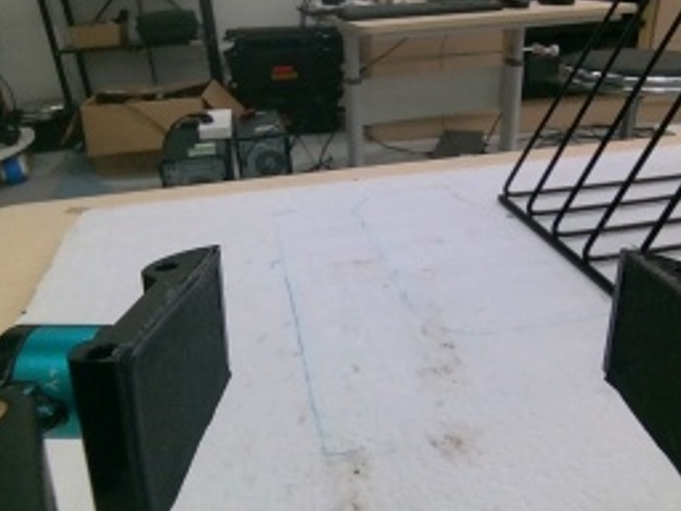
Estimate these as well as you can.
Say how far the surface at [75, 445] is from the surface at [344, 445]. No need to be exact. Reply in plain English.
Just about 10 cm.
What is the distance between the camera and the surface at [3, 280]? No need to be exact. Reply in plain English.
Depth: 36 cm.
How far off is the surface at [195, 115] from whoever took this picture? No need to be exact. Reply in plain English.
Looks like 172 cm.
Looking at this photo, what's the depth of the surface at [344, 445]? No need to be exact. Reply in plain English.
20 cm, roughly.
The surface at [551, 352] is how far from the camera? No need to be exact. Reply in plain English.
I'd say 24 cm.
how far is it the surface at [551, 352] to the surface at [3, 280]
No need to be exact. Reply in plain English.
Somewhere around 32 cm.
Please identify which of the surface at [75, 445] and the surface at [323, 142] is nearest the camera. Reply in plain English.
The nearer one is the surface at [75, 445].
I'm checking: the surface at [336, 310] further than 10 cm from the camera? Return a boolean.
true
